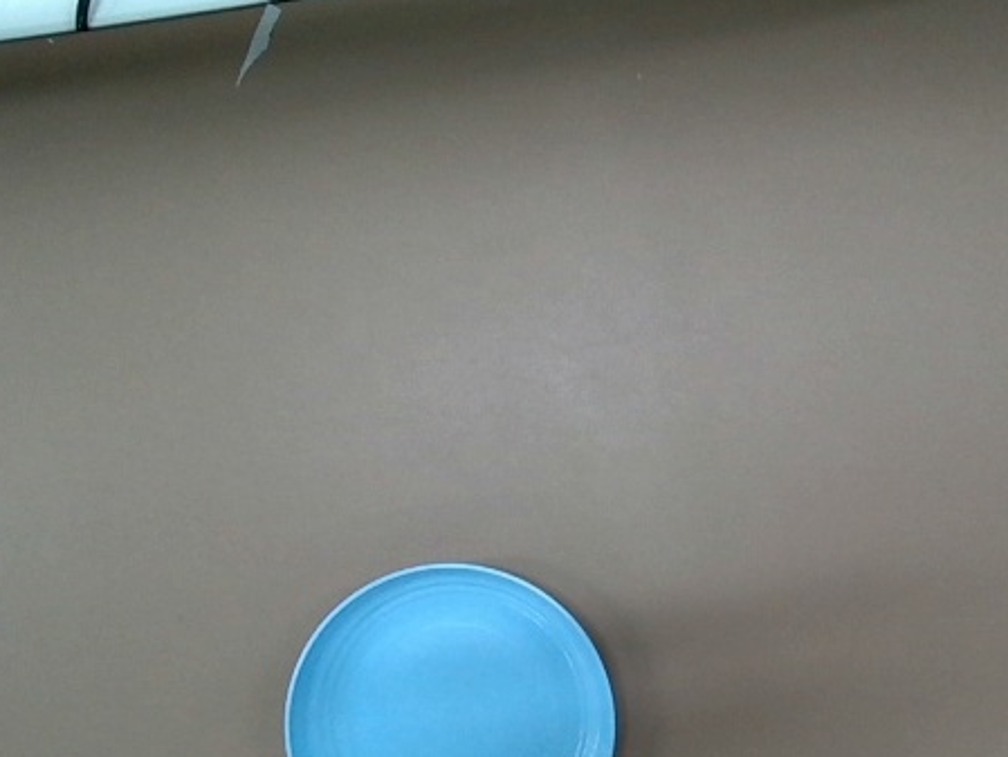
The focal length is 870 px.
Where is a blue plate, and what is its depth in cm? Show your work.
Position in the image: (450, 726)
Edges: (286, 726), (614, 726)
Apparent span = 614 - 286 = 328 px
Real span: about 19.8 cm
Distance = focal length * real span / apparent span = 870 * 19.8 / 328 = 52.5 cm
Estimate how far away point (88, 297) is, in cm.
53.7
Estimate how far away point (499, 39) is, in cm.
54.0
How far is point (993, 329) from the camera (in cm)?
54.7
